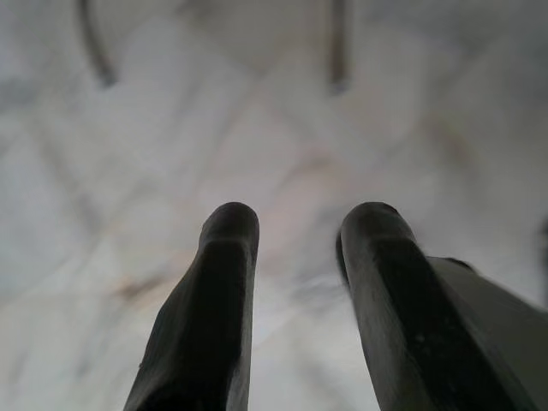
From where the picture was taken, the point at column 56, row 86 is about 75.6 centimeters away.
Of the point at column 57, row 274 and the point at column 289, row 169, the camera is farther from the point at column 57, row 274.
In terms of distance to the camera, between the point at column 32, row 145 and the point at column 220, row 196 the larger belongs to the point at column 32, row 145.
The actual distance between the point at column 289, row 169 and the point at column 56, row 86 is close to 54.6 centimeters.
